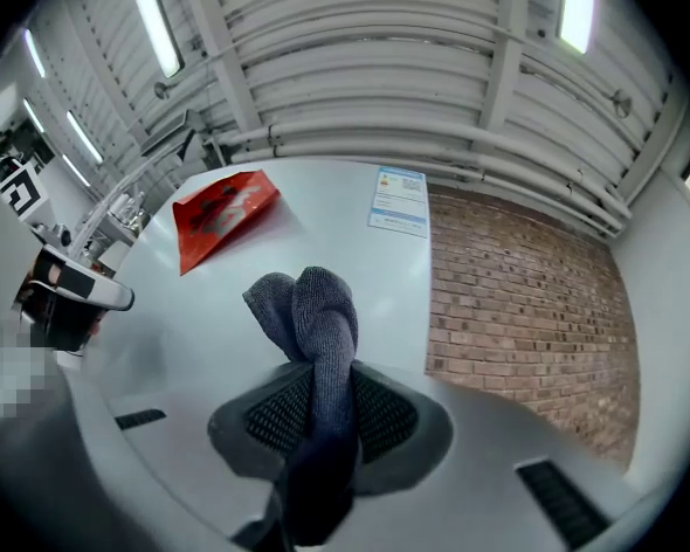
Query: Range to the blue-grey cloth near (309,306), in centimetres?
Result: 10.2
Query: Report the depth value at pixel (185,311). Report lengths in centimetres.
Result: 14.2
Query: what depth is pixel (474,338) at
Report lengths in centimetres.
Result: 65.2
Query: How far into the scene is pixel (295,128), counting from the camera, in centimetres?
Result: 96.1
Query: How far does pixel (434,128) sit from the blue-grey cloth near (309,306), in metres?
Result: 1.261
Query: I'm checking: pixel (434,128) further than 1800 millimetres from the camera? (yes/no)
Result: no
